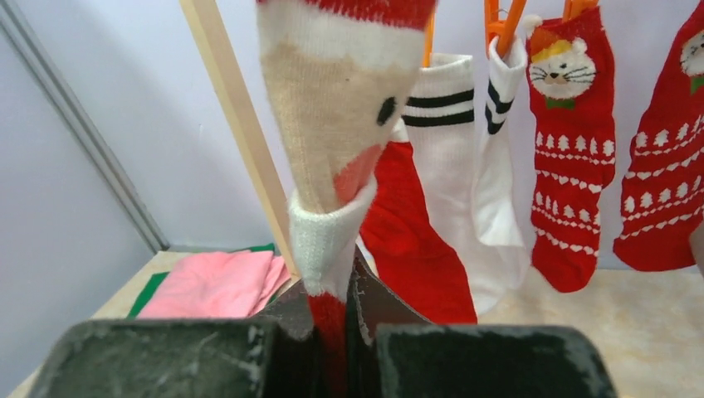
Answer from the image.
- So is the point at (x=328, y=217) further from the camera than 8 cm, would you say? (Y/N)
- N
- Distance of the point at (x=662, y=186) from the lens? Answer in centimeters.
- 31.0 cm
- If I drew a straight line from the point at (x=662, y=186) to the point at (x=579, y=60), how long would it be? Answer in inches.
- 5.6 in
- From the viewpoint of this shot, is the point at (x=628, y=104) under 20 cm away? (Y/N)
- N
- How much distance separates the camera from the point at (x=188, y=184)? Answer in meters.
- 0.689 m
